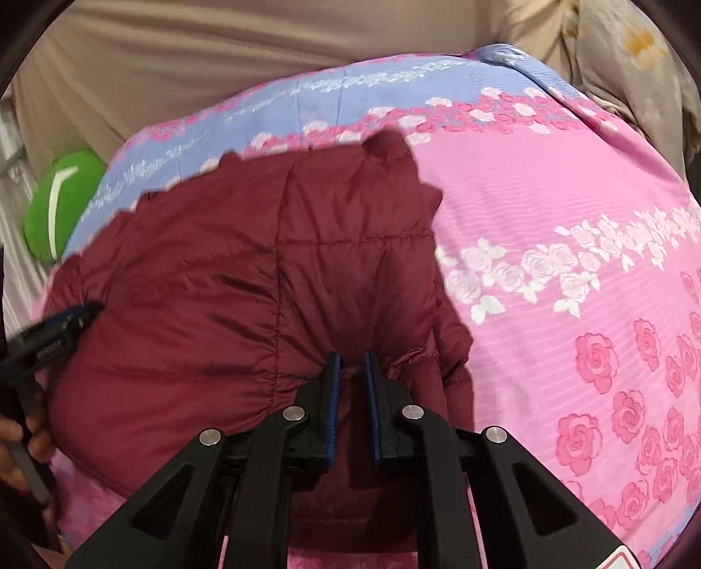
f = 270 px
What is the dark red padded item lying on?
Bedsheet
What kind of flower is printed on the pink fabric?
Roses
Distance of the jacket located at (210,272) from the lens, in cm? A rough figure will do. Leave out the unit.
14
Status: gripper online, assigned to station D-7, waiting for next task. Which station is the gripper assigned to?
Station D-7
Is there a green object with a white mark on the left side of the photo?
Yes, there is a green object with a white mark on the left.
